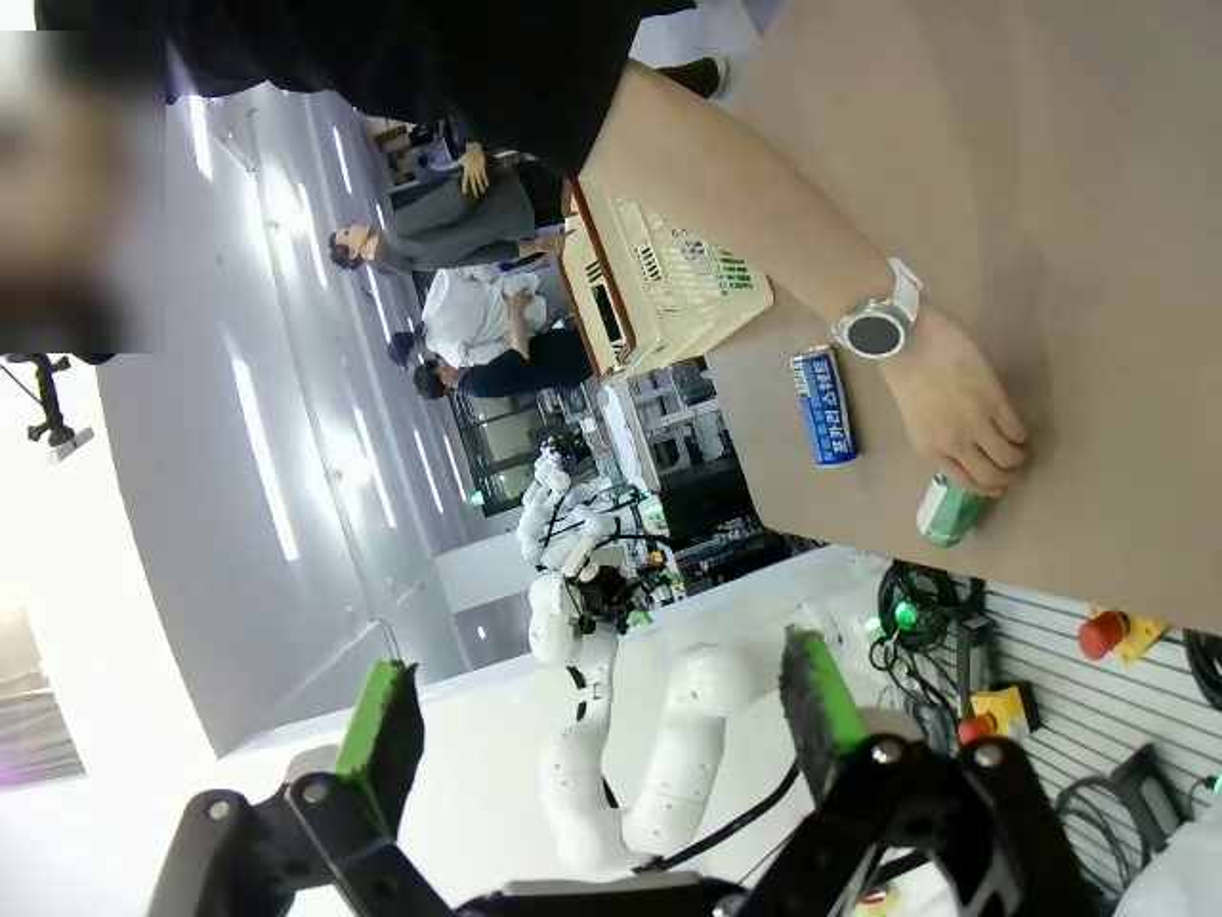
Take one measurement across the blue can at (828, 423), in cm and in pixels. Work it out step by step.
True span: about 13.5 cm
Edges: (810, 352), (839, 465)
Span in the image = sqrt((839 - 810)^2 + (465 - 352)^2) = 117 px
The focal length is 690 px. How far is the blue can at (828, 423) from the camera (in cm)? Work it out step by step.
Depth = focal length * true span / span in the image = 690 * 13.5 / 117 = 79.6 cm
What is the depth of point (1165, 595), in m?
0.359
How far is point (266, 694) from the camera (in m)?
2.407
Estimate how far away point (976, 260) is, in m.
0.467
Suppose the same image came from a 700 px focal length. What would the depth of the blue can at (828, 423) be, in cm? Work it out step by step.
Depth = focal length * true span / span in the image = 700 * 13.5 / 117 = 80.8 cm
